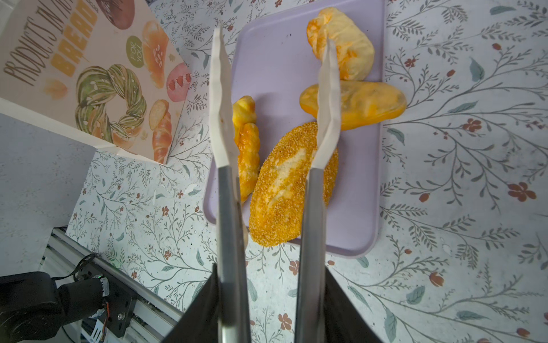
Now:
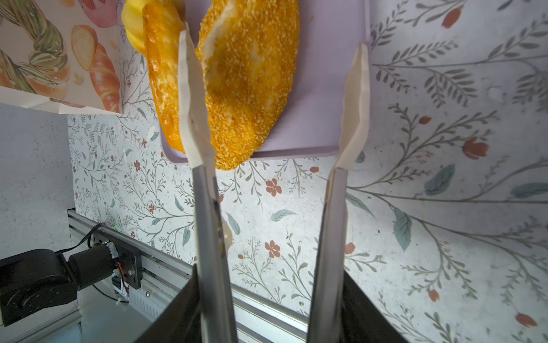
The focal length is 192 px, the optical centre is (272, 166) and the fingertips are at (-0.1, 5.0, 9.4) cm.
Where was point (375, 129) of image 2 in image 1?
[376, 248]
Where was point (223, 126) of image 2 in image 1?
[280, 221]
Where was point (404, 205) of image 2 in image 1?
[392, 307]
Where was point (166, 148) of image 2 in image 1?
[205, 207]
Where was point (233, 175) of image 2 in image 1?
[261, 248]
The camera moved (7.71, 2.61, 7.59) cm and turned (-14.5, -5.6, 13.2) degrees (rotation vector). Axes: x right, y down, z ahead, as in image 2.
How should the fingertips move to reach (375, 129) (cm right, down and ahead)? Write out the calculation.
Same point in image 1: (376, 248)
Lens distortion: small, but non-square pixels can throw off triangulation
Depth by eye ≈ 15.0 cm
Right of the camera ≈ 8.1 cm
Down from the camera ≈ -2.7 cm
From the fingertips = (right, down, depth) - fingertips = (8.1, -2.7, 15.0) - (-0.1, 5.0, 9.4) = (8.2, -7.7, 5.6) cm
If I closed now, would that point be between the fingertips? no
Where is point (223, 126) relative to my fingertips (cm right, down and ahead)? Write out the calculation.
Same point in image 1: (280, 221)
Lens distortion: small
With the camera's turn undone = (280, 221) rotated by (14.5, 5.6, -13.2) degrees = (305, 166)
Shift in x = 305 - 223 = 82 px
Pixels from centre = 305 - 272 = 33 px
Depth = (focal length × move right - pixels from centre × move ahead) / shift = (192 × 7.71 - 33 × 7.59) / 82 = (1480.32 - 250.47) / 82 = 1229.85 / 82 = 15.0 cm
Right of the camera ≈ -3.8 cm
Down from the camera ≈ -2.9 cm
From the fingertips = (right, down, depth) - fingertips = (-3.8, -2.9, 15.0) - (-0.1, 5.0, 9.4) = (-3.7, -7.9, 5.6) cm
If I closed now, would that point be between the fingertips? no
